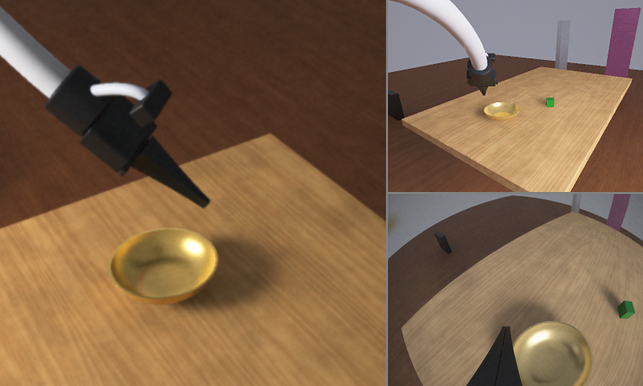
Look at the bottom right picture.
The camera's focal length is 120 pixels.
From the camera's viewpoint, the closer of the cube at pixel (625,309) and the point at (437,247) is the cube at pixel (625,309).
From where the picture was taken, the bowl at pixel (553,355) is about 0.181 metres away.
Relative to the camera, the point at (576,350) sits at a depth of 0.174 metres.
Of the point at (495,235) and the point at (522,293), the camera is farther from the point at (495,235).
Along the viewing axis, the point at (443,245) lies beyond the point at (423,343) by 1.304 metres.
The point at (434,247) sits 1.873 metres from the camera.
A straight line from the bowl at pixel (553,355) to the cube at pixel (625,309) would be 0.198 metres long.
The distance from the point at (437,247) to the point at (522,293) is 2.321 metres.
